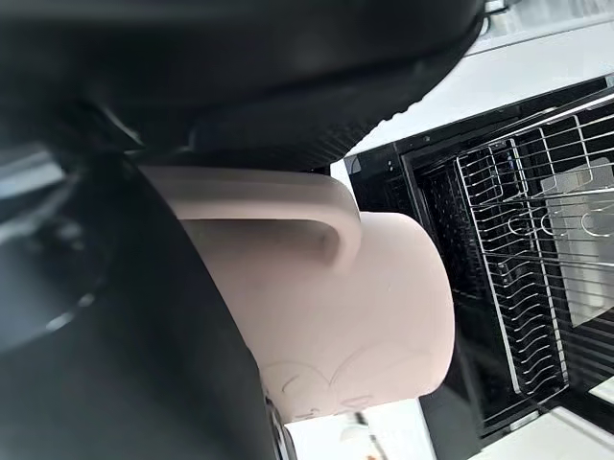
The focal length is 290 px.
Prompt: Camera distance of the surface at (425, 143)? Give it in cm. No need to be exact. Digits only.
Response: 45

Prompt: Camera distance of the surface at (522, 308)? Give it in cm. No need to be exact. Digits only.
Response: 52

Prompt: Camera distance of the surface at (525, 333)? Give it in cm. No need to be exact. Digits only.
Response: 51

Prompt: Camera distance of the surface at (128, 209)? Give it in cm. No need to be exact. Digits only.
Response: 5

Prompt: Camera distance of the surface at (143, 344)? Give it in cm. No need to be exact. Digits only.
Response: 5

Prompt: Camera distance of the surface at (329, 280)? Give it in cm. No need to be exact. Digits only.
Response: 10

